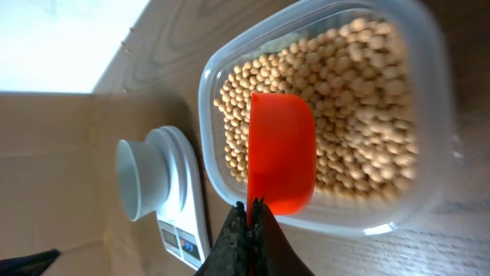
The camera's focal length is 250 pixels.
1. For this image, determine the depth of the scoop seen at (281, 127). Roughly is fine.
11 cm
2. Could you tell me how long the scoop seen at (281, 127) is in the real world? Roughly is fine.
6 cm
